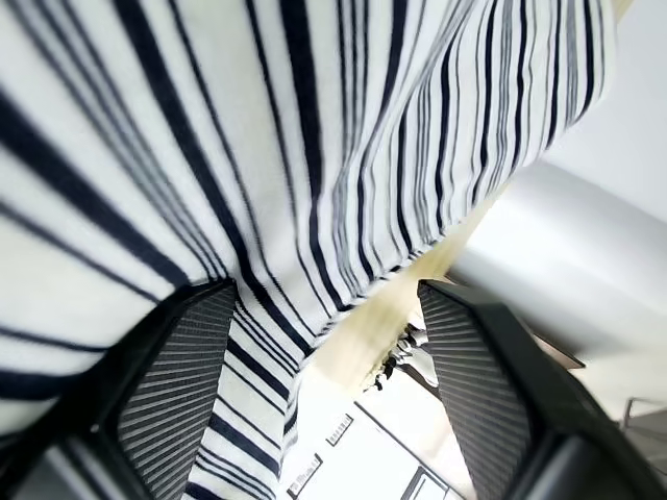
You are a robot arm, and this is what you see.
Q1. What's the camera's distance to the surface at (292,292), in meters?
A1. ~0.125 m

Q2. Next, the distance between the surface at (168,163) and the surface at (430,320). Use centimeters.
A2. ~7.9 cm

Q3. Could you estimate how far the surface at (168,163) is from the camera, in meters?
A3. ~0.066 m

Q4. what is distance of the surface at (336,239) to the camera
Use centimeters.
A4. ~12.8 cm

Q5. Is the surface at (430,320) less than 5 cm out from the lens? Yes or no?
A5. no

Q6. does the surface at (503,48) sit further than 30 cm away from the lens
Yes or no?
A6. no

